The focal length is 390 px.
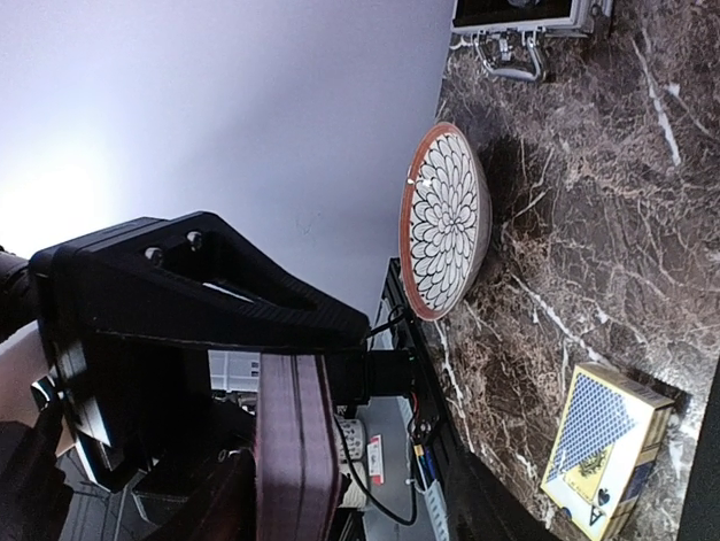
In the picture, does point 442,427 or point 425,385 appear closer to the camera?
point 442,427

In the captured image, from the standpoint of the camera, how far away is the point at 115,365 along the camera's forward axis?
0.105 m

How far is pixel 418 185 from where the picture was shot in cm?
46.8

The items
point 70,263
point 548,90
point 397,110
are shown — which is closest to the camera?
point 70,263

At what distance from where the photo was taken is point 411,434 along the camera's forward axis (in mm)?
490

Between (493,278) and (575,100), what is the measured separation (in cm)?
17.3

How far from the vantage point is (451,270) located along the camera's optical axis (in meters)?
0.408

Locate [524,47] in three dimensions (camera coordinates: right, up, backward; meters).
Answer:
(0.127, 0.171, -0.251)

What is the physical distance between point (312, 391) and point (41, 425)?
0.252 feet

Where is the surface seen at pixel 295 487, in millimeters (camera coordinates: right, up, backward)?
(-11, -39, -63)

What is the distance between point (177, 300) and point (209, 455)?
0.083 metres

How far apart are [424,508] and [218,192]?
522mm

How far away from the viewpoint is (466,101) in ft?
1.300

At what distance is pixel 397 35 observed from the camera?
1.523ft

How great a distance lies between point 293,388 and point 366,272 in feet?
1.902

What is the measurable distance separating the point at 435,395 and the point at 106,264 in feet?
1.349

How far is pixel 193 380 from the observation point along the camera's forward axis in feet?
0.503

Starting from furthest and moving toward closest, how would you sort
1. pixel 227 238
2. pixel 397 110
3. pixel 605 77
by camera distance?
pixel 397 110, pixel 605 77, pixel 227 238

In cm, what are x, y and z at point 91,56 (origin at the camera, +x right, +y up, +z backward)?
(-37.3, 30.0, -40.3)

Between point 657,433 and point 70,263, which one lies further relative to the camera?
point 657,433

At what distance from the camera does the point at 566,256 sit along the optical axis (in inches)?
9.69

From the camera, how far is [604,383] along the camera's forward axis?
0.590ft

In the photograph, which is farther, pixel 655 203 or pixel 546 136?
pixel 546 136
